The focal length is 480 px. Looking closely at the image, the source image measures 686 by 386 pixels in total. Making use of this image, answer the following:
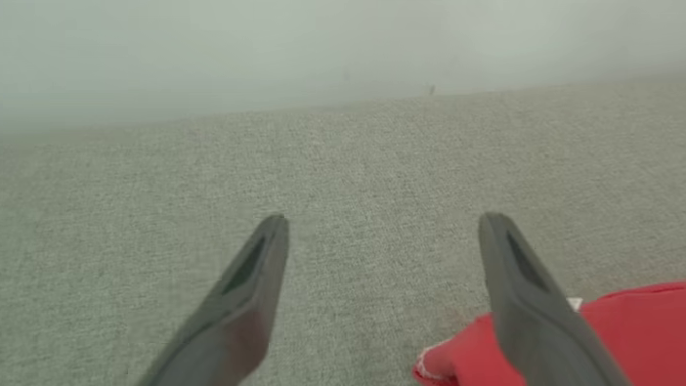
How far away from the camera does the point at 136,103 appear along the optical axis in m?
0.429

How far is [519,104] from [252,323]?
0.302m

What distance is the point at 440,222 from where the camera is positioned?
233 millimetres

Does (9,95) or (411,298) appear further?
(9,95)

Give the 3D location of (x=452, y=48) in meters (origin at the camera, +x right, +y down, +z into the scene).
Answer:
(0.110, -0.143, 0.469)

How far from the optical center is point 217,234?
8.43 inches

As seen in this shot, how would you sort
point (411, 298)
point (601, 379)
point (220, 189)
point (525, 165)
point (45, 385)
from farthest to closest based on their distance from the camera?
point (525, 165), point (220, 189), point (411, 298), point (45, 385), point (601, 379)

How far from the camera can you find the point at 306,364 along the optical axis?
6.62 inches

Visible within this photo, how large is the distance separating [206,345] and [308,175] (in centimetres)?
18.0

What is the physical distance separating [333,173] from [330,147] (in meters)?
0.026

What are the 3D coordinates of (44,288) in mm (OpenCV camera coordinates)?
(-116, 38, 189)

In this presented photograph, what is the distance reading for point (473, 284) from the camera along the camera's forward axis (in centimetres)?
20.4

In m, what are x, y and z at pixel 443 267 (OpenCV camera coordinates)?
(0.045, 0.034, 0.209)

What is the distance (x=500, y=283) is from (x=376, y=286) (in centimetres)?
11.5

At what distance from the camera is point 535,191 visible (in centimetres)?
25.8

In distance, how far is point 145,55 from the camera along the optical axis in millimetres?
404

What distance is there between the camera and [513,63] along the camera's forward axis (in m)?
0.496

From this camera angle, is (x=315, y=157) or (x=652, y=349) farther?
(x=315, y=157)

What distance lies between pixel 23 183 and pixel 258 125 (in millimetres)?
124

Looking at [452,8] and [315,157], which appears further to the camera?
[452,8]

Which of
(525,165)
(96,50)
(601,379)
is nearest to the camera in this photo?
(601,379)

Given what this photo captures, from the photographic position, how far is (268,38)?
1.381 feet

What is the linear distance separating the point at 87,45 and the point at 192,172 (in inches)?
8.40
